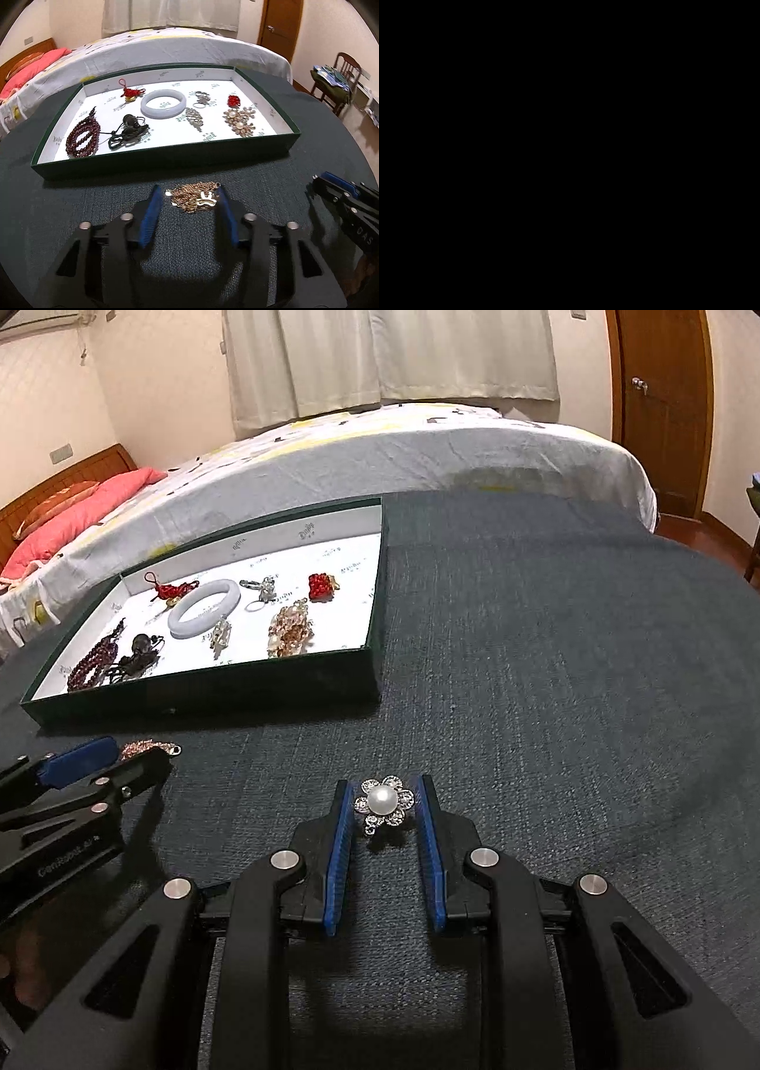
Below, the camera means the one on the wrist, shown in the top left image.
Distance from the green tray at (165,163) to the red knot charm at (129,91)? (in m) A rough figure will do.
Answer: They're about 0.15 m apart.
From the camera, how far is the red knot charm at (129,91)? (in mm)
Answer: It's 208 mm away.
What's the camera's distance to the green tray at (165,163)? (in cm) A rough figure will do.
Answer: About 13 cm from the camera.
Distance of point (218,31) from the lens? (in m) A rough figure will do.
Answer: Close to 1.34 m.
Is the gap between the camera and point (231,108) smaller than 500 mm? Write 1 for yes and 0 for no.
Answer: 1
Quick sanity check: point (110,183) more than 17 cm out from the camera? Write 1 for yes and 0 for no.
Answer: 0
